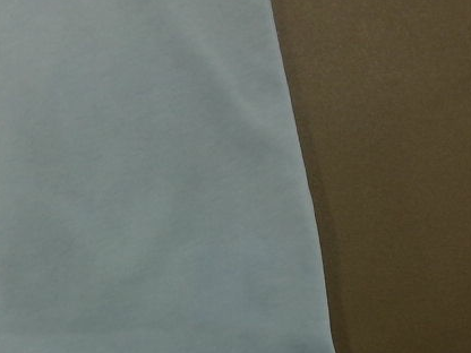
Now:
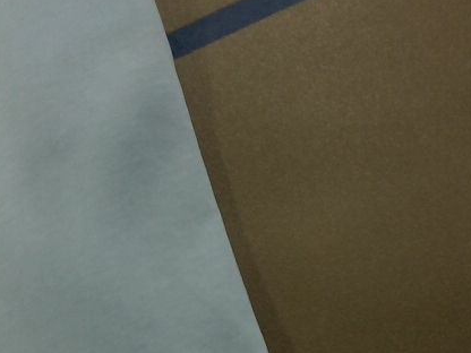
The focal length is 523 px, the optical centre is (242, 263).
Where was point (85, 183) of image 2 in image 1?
out of view
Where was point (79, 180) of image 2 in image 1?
out of view
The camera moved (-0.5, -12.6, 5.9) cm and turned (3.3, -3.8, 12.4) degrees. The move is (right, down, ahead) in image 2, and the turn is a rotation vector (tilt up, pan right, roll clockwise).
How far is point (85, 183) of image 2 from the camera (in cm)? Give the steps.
In image 1: out of view, so can't triangulate
Depth by eye ≈ 17.9 cm
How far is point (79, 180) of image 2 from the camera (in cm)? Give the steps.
In image 1: out of view, so can't triangulate
Depth by eye ≈ 17.9 cm
